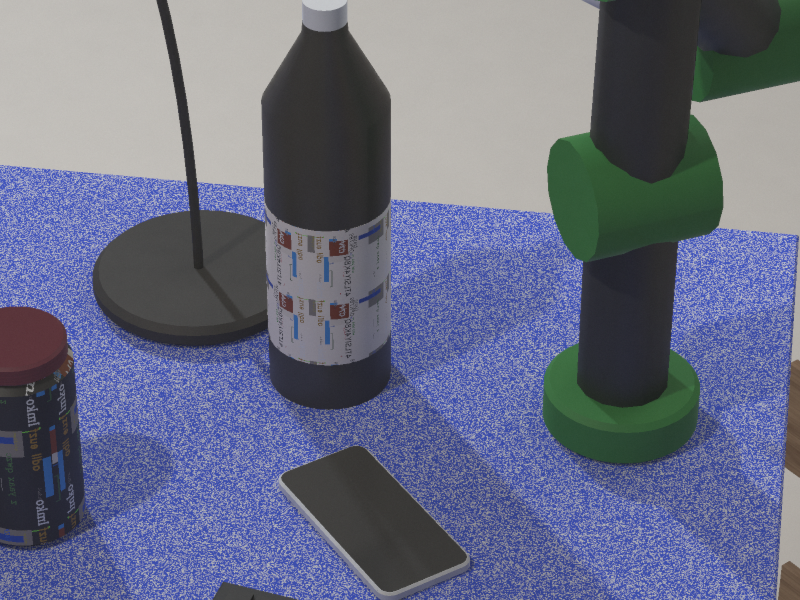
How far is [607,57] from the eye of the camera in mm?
1767

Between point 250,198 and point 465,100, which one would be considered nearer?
point 250,198

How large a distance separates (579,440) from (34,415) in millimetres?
386

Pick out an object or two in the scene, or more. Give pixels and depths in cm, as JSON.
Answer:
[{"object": "phone", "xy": [373, 523], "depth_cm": 186.4}]

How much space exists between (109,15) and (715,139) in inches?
38.04

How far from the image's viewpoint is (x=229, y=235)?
2120 mm

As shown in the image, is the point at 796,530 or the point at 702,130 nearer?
the point at 702,130

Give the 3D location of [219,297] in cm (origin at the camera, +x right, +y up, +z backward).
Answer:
(-13.4, 0.2, -205.5)

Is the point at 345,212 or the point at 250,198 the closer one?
the point at 345,212

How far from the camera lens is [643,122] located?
1782mm

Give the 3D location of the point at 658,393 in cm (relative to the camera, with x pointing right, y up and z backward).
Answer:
(18.0, -6.5, -192.9)

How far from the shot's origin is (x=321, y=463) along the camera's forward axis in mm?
1915

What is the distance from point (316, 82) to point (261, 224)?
0.314m

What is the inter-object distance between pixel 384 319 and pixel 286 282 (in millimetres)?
82

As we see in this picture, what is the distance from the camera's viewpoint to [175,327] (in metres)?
2.027

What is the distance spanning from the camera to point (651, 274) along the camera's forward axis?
1.858 meters

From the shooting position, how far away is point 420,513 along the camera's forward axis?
1873 millimetres

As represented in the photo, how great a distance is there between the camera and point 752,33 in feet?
6.069
